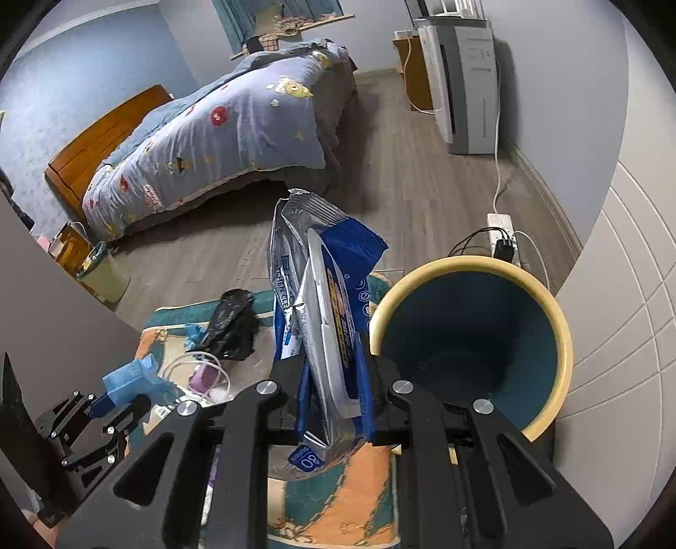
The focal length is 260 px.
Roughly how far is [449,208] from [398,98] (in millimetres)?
1420

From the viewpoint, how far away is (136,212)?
3.816 ft

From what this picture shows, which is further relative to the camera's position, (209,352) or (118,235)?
(118,235)

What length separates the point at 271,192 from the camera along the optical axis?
1126 mm

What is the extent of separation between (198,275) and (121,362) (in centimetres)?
49.3

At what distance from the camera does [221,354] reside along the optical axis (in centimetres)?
27.9

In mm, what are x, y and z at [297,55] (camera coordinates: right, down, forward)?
(-170, -1016, 861)

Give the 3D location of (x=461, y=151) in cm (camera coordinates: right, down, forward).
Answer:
(53.7, -53.1, 91.8)

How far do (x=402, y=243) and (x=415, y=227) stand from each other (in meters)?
0.074

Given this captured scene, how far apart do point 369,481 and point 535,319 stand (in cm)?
28.9

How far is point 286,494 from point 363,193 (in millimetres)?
909

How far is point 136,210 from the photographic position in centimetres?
115.1

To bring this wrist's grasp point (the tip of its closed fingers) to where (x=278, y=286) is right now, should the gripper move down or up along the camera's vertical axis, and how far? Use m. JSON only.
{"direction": "up", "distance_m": 0.031}

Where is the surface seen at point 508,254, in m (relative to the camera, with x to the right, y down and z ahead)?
(0.404, -0.051, 0.506)

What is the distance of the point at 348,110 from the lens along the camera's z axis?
1.633m

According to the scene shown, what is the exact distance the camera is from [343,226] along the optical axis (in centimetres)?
14.4

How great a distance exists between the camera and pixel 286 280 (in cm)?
12.5

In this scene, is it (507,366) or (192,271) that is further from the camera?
(192,271)

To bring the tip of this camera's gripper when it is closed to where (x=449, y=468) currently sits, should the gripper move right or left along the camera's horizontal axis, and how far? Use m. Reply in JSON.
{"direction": "right", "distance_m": 0.026}

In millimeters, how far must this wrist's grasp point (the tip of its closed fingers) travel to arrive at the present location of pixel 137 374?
156

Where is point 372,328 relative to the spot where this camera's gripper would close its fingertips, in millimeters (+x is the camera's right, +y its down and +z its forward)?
(44, 25, 173)

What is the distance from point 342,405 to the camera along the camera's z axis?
8.9 cm

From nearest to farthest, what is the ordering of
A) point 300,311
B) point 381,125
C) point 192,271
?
point 300,311
point 192,271
point 381,125

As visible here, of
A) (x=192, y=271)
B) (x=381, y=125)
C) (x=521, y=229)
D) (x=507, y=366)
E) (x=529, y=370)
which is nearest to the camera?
(x=529, y=370)

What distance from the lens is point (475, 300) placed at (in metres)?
0.347

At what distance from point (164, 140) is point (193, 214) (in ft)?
1.599

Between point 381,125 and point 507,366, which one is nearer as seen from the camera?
point 507,366
